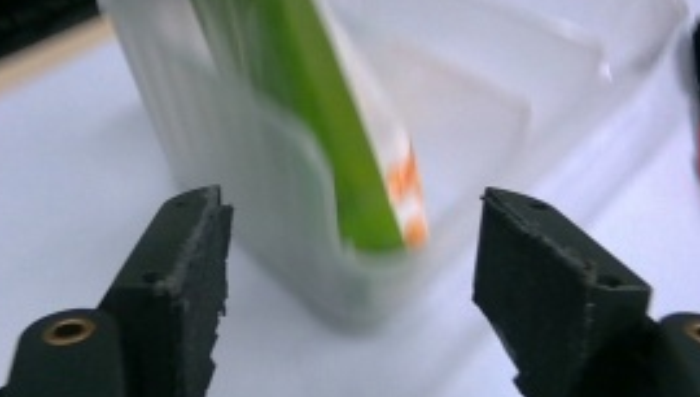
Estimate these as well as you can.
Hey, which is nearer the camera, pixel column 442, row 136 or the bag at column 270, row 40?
the bag at column 270, row 40

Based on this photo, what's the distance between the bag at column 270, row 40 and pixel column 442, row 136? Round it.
~12 centimeters

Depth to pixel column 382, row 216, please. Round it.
~16 centimeters

